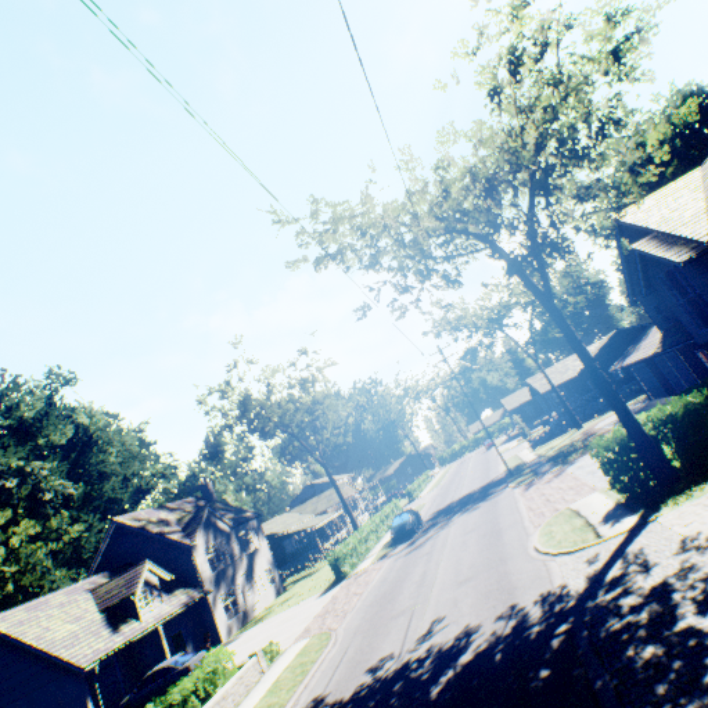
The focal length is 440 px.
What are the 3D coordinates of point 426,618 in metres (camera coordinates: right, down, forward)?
(2.49, 8.81, 15.43)

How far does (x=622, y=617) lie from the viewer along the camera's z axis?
9.12 metres

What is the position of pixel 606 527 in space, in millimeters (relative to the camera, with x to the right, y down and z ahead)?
(8100, 5476, 14134)

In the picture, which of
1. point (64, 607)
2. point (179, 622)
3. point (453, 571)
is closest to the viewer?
point (453, 571)

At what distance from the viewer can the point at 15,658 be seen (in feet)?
82.7

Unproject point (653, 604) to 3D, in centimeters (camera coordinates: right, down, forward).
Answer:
(603, 499, 893)

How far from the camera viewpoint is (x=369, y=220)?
21.2 meters

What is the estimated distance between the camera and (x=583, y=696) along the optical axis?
771cm

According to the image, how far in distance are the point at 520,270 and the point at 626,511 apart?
9.66 metres

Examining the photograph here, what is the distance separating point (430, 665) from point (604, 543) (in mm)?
6050

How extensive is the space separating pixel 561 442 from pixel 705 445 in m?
25.6

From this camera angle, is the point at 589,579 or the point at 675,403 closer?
the point at 589,579

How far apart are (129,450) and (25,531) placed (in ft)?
98.7

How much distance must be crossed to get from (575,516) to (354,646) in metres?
9.48

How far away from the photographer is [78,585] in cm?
3089

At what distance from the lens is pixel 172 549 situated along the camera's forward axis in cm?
3473

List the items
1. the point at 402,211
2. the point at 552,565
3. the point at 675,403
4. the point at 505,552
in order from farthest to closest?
1. the point at 402,211
2. the point at 505,552
3. the point at 675,403
4. the point at 552,565

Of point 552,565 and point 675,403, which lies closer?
point 552,565

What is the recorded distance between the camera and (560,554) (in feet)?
46.8

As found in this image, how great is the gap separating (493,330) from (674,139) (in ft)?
94.0

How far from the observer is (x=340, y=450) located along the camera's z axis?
172ft

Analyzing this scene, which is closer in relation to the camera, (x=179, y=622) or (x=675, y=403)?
(x=675, y=403)

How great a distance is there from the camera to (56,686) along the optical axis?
79.8ft
